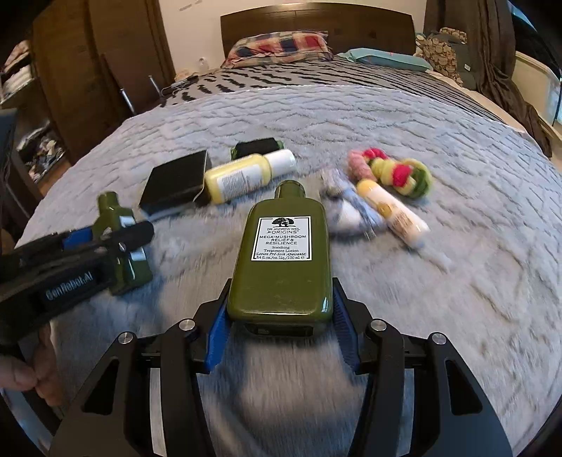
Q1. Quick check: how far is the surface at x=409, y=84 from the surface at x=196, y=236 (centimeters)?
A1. approximately 86.4 cm

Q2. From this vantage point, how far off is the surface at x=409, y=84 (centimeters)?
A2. approximately 55.7 cm

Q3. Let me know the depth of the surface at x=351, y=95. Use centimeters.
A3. approximately 36.7 cm

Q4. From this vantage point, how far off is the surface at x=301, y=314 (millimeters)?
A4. approximately 82 mm

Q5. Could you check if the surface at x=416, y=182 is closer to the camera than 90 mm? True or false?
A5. false

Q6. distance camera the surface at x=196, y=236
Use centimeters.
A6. approximately 16.3 cm

